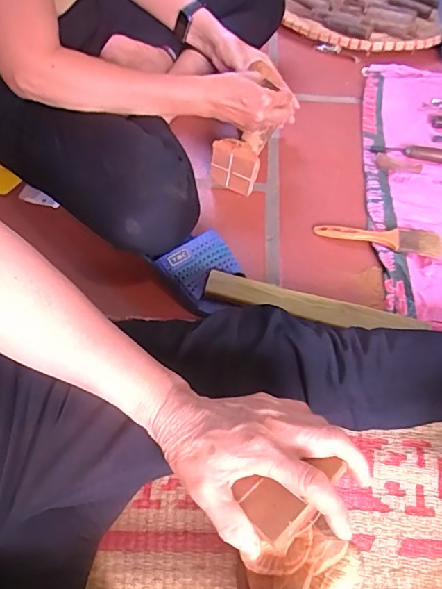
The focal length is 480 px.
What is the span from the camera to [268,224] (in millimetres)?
727

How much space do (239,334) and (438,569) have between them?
299mm

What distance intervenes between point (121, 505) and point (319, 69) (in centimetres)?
93.4

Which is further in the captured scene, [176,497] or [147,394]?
[176,497]

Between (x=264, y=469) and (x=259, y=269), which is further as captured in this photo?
(x=259, y=269)

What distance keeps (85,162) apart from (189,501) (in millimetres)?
398

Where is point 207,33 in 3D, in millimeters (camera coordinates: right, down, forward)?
(-20, -393, 780)

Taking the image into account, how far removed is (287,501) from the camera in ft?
1.040

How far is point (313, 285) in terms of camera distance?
66.7 centimetres

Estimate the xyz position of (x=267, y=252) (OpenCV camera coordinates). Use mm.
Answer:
(69, -57, 709)

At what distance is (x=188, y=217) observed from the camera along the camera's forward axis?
589 millimetres

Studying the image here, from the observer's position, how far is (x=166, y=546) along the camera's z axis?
45.6 centimetres

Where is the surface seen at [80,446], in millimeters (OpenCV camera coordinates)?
(-119, 132, 401)

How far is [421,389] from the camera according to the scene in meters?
0.480

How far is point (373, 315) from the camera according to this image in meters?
0.589

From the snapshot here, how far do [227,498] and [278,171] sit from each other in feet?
1.994

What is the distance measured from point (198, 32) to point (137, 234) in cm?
41.1

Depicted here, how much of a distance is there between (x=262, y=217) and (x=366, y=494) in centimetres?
42.0

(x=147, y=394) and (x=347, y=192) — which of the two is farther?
(x=347, y=192)

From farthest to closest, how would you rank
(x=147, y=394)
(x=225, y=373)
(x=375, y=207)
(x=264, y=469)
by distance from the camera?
(x=375, y=207) > (x=225, y=373) > (x=147, y=394) > (x=264, y=469)

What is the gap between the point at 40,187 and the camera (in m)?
0.714

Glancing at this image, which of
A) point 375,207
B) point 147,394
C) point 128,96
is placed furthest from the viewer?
point 375,207

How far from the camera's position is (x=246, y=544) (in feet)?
0.993
